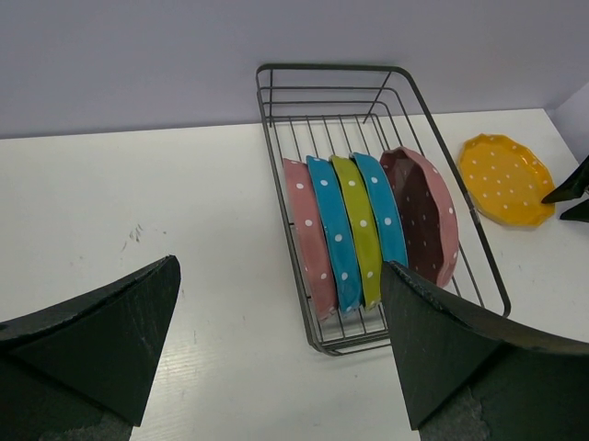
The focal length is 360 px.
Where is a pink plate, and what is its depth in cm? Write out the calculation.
Location: (299, 186)
Opposite edges: (294, 161), (328, 316)
Span in pixels = sqrt((328 - 294)^2 + (316 - 161)^2) = 159 px
Actual span ≈ 16.5 cm
Distance = focal length * actual span / span in pixels = 360 * 16.5 / 159 = 37.4 cm
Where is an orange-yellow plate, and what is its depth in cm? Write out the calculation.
Location: (508, 181)
Opposite edges: (486, 135), (531, 226)
Span in pixels = sqrt((531 - 486)^2 + (226 - 135)^2) = 102 px
Actual span ≈ 19.0 cm
Distance = focal length * actual span / span in pixels = 360 * 19.0 / 102 = 67.1 cm
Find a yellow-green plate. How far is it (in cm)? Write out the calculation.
Location: (356, 201)
Opposite edges: (344, 158), (379, 300)
Span in pixels = sqrt((379 - 344)^2 + (300 - 158)^2) = 146 px
Actual span ≈ 15.7 cm
Distance = focal length * actual span / span in pixels = 360 * 15.7 / 146 = 38.7 cm
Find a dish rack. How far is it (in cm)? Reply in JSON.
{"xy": [322, 110], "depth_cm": 61.2}
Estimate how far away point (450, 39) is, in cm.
53.5
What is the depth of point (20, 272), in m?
0.437
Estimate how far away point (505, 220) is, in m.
0.614
